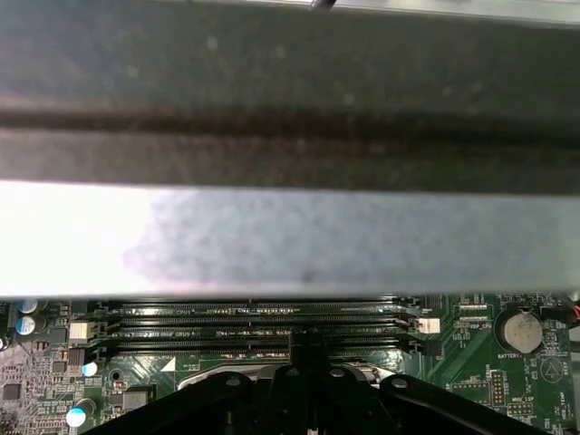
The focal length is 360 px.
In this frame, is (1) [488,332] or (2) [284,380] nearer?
(2) [284,380]

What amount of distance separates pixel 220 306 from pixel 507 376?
14.8 cm

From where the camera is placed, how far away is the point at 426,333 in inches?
6.34

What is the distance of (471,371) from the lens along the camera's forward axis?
0.178 m

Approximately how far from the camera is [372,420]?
81 millimetres

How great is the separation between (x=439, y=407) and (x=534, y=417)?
0.133 meters

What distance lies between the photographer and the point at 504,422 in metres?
0.080

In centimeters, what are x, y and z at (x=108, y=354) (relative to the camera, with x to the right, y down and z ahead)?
(-8.0, 5.8, 15.8)

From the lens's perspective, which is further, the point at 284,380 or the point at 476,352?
the point at 476,352

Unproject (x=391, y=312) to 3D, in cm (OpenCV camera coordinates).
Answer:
(5.0, 4.2, 17.2)

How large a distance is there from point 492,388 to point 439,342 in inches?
1.93

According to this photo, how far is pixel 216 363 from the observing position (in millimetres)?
166

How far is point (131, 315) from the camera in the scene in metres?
0.164

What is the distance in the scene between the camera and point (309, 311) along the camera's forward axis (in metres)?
0.169

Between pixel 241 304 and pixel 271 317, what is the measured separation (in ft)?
0.050

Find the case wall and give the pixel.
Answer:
(290, 236)

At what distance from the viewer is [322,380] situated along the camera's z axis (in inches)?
4.16

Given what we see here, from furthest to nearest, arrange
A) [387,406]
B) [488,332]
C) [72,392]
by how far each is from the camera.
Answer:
[488,332] > [72,392] > [387,406]
